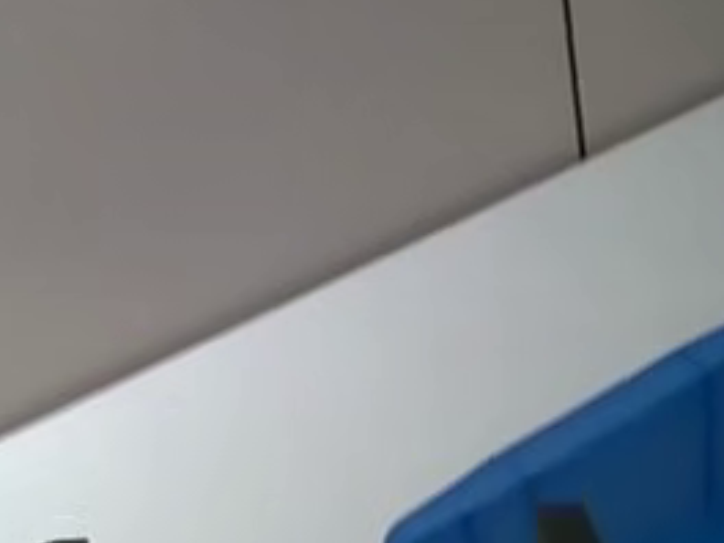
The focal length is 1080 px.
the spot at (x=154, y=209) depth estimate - 0.517 meters
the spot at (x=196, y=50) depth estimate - 0.489 meters
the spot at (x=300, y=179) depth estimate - 0.549 meters
